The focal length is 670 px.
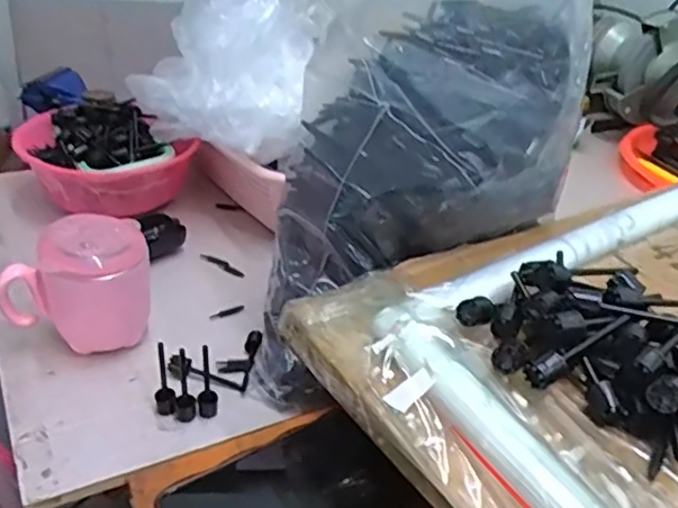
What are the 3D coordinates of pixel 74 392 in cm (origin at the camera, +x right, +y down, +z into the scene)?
(-20.0, 10.5, 49.6)

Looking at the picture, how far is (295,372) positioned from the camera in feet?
1.595

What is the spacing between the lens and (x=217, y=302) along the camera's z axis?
598mm

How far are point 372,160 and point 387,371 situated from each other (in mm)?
152

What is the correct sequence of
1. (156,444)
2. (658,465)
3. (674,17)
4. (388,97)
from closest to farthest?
1. (658,465)
2. (388,97)
3. (156,444)
4. (674,17)

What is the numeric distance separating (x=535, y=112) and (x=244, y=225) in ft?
1.256

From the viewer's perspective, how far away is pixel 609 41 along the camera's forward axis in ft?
3.178

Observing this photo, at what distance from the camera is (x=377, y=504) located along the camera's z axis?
41.8 centimetres

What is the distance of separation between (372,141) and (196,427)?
24.0cm

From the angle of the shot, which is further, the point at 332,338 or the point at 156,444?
the point at 156,444

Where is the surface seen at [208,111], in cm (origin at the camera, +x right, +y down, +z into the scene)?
(-12.3, -13.4, 62.4)

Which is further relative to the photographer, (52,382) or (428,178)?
(52,382)

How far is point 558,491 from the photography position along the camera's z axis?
0.264 meters

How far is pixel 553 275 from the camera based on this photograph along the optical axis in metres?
0.349

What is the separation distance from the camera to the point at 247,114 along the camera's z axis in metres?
0.630

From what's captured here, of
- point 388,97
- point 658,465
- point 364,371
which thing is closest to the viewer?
point 658,465

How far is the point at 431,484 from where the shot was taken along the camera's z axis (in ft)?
0.946

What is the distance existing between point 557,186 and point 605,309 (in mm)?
143

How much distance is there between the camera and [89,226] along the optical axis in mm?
500

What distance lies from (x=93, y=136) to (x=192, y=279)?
18.7 cm

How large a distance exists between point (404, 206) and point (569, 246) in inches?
4.16

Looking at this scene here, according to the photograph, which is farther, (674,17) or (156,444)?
(674,17)

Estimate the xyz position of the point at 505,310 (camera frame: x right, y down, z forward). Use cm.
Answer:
(8.8, 3.0, 35.5)
